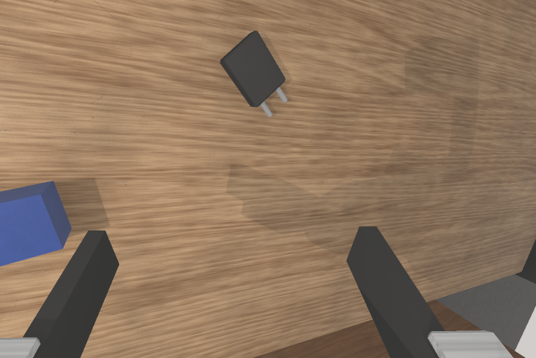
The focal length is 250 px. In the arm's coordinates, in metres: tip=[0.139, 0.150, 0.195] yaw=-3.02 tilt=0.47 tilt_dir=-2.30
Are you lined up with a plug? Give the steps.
Plug: at (254, 71)
Spot straight below the gripper: (183, 178)
Error right in the image ~ 0.060 m
Error up in the image ~ 0.084 m
Image right, in the arm's axes = (cos(yaw), sin(yaw)) = (cos(-3.02), sin(-3.02)) = (-0.993, -0.121)
Image up, in the arm's axes = (-sin(yaw), cos(yaw)) = (0.121, -0.993)
Move = error right * image right + error up * image up = 0.060 * (-0.993, -0.121) + 0.084 * (0.121, -0.993) = (-0.049, -0.091) m
Target = tip + move = (0.139, 0.150) + (-0.049, -0.091) = (0.090, 0.059) m
Distance to move = sqrt((-0.049)**2 + (-0.091)**2) = 0.103 m
Lined up (within 0.02 m)? 0.103 >= 0.02, so no
